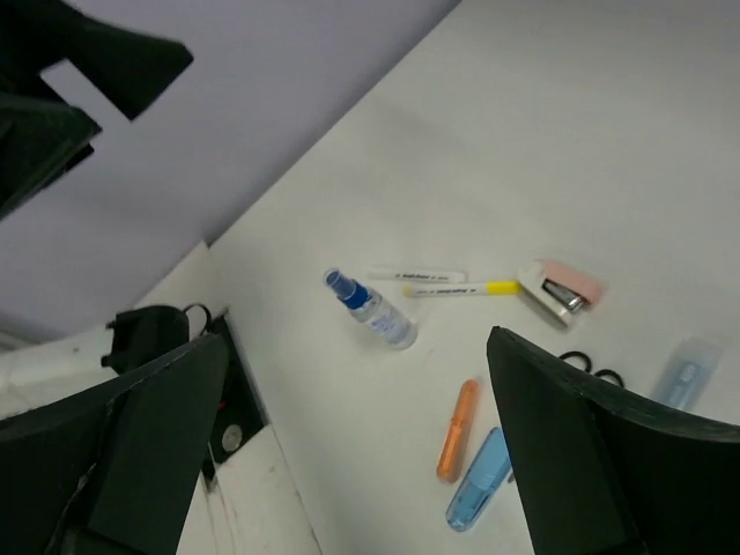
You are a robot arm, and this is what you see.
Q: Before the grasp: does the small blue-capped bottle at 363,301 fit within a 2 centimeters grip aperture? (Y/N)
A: N
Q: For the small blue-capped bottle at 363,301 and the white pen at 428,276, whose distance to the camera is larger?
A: the white pen
